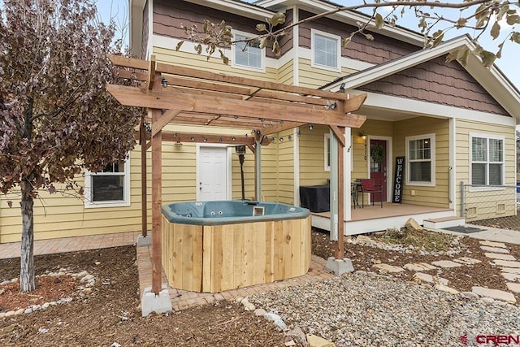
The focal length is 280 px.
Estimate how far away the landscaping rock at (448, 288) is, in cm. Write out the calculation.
Edge pixels: (434, 285), (459, 292)
Physical span ≈ 29.4 cm
Span in pixels = √((459 - 434)² + (292 - 285)²) = 26 px
Distance from the camera = focal length × physical span / span in pixels = 280 × 29.4 / 26 = 316.6 cm
